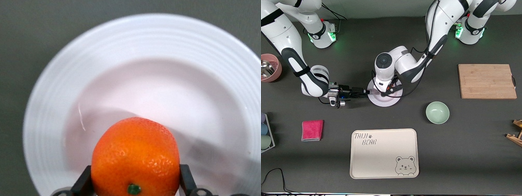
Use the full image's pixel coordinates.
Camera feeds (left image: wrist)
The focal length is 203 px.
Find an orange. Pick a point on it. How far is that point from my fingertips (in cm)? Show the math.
Where the fingertips would meet: at (138, 182), depth ≈ 16.4 cm
Orange: at (136, 165), depth ≈ 12.9 cm
Ahead = object depth - fingertip depth = 12.9 - 16.4 = -3.5 cm
Right of the fingertips ≈ 0.1 cm
Down from the fingertips ≈ -2.5 cm
Distance = √(ahead² + right² + down²) = √((-3.5)² + 0.1² + (-2.5)²) = 4.3 cm
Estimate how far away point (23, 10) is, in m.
0.173
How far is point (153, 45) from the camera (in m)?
0.156
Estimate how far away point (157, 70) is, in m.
0.171
